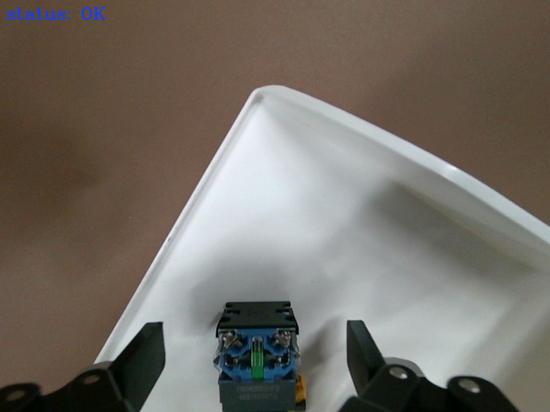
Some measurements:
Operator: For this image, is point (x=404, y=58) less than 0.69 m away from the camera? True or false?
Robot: True.
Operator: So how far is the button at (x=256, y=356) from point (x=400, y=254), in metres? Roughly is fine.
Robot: 0.08 m.
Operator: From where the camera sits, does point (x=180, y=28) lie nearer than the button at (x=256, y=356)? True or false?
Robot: False.
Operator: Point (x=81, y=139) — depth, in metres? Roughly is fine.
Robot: 0.35 m.
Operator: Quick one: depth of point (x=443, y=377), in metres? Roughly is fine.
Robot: 0.17 m.
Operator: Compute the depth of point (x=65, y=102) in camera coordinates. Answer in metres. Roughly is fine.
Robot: 0.34 m.
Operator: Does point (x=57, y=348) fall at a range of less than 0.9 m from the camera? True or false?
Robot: True.
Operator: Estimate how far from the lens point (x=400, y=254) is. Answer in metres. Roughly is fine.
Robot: 0.17 m.
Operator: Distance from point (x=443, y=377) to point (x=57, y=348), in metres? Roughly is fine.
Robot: 0.41 m.
